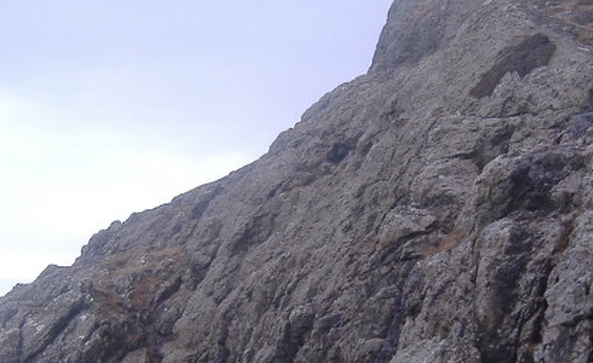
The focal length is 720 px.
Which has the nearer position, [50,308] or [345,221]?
[345,221]

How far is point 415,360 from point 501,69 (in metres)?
15.5

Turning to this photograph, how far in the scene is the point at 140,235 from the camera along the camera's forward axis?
5628cm

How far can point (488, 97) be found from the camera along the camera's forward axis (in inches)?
1147

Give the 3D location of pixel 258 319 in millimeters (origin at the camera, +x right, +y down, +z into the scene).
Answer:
(-1601, 5889, 30186)

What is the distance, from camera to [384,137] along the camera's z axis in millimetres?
33849

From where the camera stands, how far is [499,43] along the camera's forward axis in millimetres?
31210

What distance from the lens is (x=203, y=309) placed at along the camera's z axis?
119 ft

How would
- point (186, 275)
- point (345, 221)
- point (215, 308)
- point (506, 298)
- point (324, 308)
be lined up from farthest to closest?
point (186, 275), point (215, 308), point (345, 221), point (324, 308), point (506, 298)

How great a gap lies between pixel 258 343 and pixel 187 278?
14417mm

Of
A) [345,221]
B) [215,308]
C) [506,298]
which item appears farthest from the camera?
[215,308]

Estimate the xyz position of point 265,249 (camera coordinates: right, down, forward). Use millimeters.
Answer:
(-1501, 3396, 35274)

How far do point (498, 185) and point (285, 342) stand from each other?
916cm

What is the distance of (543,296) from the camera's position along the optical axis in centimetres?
1796

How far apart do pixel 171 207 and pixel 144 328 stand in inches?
797

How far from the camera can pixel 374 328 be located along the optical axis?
22432mm

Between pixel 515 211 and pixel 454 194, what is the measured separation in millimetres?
4438

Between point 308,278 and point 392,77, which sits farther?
point 392,77

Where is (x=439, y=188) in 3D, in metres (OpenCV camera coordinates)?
(5.15, 0.27, 25.59)

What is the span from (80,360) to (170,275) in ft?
26.2

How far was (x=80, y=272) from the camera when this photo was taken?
50953 millimetres

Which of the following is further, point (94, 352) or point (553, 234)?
point (94, 352)

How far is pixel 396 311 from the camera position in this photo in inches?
878
